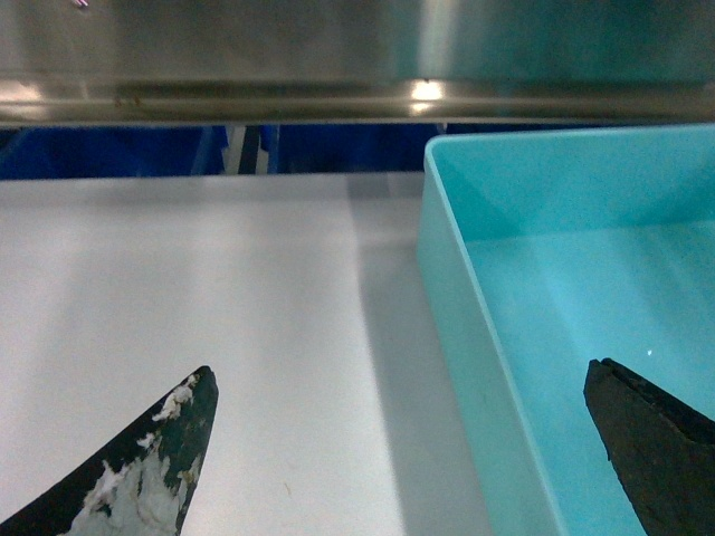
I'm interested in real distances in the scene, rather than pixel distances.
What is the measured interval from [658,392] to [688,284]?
0.34 meters

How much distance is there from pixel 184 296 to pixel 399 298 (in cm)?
15.7

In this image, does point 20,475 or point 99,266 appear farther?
point 99,266

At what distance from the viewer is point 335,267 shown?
1.149ft

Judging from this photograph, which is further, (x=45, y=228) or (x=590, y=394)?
(x=45, y=228)

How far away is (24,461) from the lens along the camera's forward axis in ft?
0.84

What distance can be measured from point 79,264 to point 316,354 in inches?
7.77

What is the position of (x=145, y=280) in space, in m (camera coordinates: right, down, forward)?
(-0.164, 0.003, 0.336)

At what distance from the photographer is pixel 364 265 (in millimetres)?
351

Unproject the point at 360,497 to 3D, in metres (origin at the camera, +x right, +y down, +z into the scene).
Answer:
(-0.002, 0.124, 0.250)

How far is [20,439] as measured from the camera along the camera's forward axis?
26.4 centimetres

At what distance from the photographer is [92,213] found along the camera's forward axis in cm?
37.2

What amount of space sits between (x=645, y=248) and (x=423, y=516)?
0.928 ft

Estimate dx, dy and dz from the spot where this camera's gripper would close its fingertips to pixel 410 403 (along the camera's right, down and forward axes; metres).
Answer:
(0.020, 0.058, 0.186)

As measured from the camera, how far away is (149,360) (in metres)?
0.30

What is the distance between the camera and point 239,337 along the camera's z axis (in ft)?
1.02

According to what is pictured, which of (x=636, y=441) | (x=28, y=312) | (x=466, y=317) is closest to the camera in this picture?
(x=636, y=441)

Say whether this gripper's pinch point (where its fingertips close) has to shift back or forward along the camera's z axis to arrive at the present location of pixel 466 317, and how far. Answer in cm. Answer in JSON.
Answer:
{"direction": "forward", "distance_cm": 13.4}

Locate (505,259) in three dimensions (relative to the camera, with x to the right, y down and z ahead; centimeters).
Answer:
(11.0, -1.4, 35.1)

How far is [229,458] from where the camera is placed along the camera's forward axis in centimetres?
26.1

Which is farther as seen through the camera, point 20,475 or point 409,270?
point 409,270

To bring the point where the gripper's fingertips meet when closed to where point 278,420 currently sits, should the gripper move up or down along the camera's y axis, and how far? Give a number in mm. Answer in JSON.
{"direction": "down", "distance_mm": 66}

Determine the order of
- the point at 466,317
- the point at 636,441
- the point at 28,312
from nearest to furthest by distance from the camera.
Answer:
the point at 636,441 < the point at 466,317 < the point at 28,312

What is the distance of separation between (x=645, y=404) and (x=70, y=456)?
0.979ft

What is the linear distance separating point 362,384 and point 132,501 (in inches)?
9.05

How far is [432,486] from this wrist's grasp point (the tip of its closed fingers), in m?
0.18

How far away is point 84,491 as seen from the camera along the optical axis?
64 millimetres
